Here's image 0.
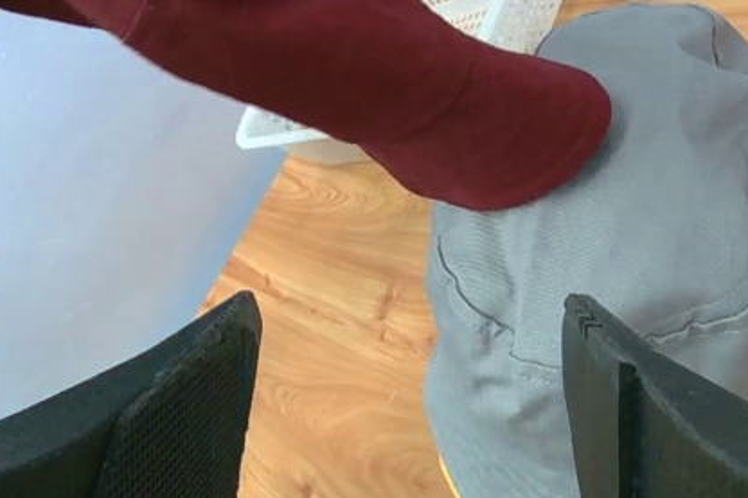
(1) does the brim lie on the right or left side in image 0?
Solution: Right.
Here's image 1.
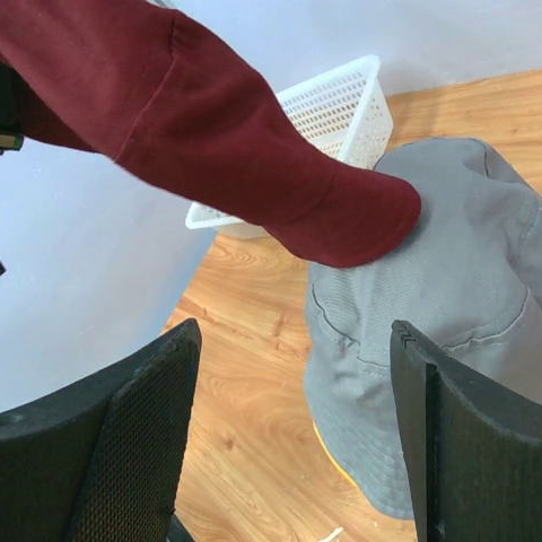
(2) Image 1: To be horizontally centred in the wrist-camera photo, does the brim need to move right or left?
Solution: Left.
